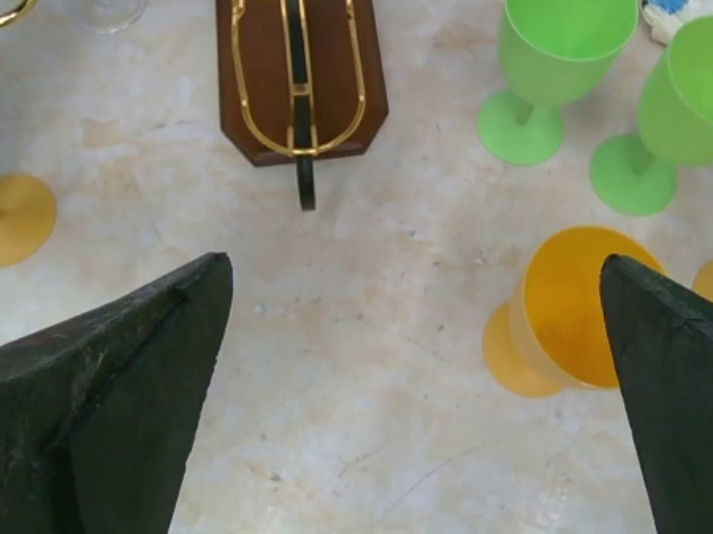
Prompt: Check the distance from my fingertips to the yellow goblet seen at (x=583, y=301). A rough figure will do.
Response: About 8 inches

